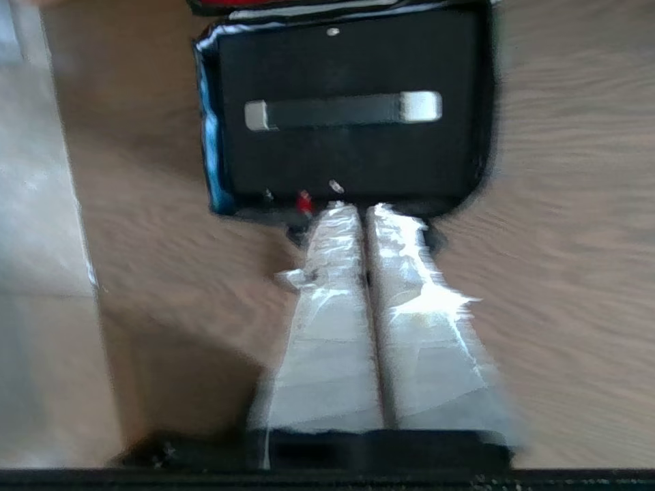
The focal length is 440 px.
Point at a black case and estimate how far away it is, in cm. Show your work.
Position in the image: (314, 58)
Opposite edges: (202, 118), (494, 104)
Size in the image = √((494 − 202)² + (118 − 104)²) = 292 px
True size ≈ 30.0 cm
Distance from the camera = focal length × true size ÷ size in the image = 440 × 30.0 ÷ 292 = 45.2 cm
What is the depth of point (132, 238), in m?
0.76
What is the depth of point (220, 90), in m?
0.48
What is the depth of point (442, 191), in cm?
41.6
